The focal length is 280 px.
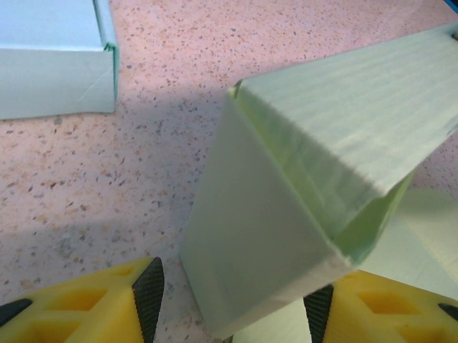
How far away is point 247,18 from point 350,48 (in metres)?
0.122

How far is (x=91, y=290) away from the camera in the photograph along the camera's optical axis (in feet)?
0.227

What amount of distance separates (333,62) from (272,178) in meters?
0.040

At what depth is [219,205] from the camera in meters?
0.083

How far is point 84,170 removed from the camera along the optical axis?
0.144 metres

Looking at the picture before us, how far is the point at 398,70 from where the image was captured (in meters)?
0.083

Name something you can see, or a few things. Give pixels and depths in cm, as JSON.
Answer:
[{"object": "pale blue box", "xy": [53, 60], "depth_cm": 12.7}, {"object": "paper box", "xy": [286, 193], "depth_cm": 5.7}]

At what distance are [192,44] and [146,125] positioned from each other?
0.092 meters

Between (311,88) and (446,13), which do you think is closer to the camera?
(311,88)

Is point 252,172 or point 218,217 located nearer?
point 252,172

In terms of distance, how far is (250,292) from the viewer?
0.264 ft

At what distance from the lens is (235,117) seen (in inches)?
2.53

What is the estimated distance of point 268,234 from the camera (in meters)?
0.065

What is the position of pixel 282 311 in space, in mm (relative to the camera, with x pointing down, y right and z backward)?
(70, 27, -138)

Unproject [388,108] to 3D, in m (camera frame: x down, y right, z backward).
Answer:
(-0.015, 0.039, -0.067)

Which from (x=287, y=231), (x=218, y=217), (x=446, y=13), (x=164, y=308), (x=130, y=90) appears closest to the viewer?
(x=287, y=231)

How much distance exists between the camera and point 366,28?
0.345 metres

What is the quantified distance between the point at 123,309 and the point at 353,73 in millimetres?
83
